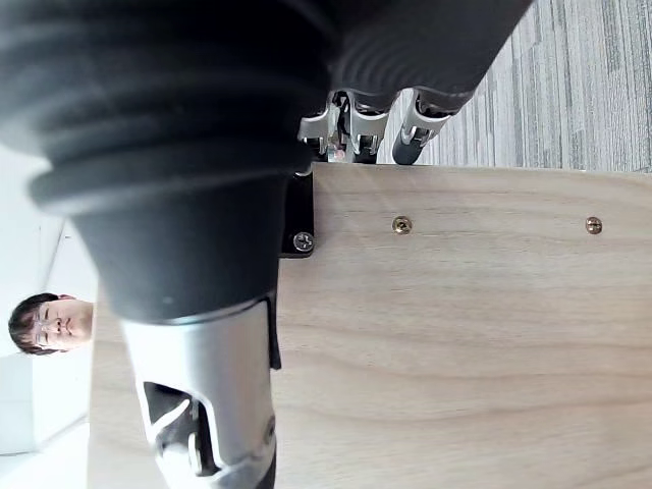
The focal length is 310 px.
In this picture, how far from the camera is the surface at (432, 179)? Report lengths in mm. 167 mm
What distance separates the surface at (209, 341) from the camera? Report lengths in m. 0.07 m
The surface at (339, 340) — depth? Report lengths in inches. 6 in
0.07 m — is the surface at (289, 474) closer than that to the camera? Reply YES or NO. NO
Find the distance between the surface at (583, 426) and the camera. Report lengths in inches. 6 in
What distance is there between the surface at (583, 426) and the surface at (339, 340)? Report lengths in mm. 130 mm
